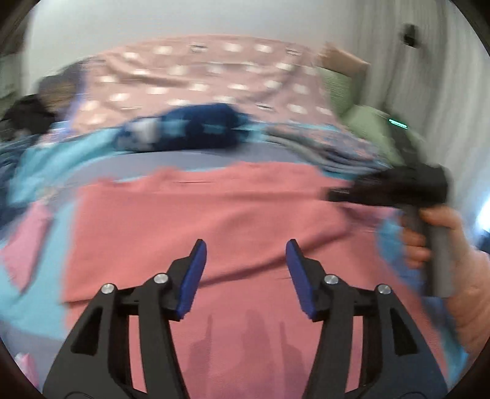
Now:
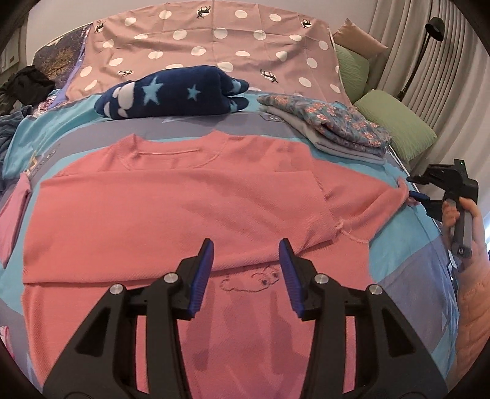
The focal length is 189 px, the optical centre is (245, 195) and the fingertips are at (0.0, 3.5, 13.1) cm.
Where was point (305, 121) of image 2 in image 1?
[311, 147]
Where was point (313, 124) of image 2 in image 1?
[318, 149]
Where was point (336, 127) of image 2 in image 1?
[340, 150]
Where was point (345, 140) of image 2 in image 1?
[346, 159]
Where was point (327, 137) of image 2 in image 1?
[330, 159]
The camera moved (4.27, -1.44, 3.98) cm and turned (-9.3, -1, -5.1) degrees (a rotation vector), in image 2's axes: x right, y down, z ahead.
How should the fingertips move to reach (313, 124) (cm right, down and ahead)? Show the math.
Match in image 1: (318, 149)
Lens distortion: large, but it has little effect on this depth
Without the rotation = (318, 149) rotated by (9.3, 1, 5.1) degrees = (331, 122)
Shift in x = 331 - 313 = 18 px
Pixels from centre = 331 - 245 = 86 px
Depth = (focal length * move right - pixels from centre * move ahead) / shift = (189 * 4.27 - 86 * 3.98) / 18 = (807.03 - 342.28) / 18 = 464.75 / 18 = 25.8 cm
Right of the camera ≈ 10.3 cm
Down from the camera ≈ -10.6 cm
Offset = (right, down, depth) - fingertips = (10.3, -10.6, 25.8) - (0.0, 3.5, 13.1) = (10.3, -14.1, 12.7) cm
Between the fingers? no
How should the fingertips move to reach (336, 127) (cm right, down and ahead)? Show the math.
Match in image 1: (340, 150)
Lens distortion: too large to triangulate
Depth ≈ 26.4 cm
Right of the camera ≈ 14.6 cm
Down from the camera ≈ -10.9 cm
Offset = (right, down, depth) - fingertips = (14.6, -10.9, 26.4) - (0.0, 3.5, 13.1) = (14.6, -14.4, 13.3) cm
Between the fingers? no
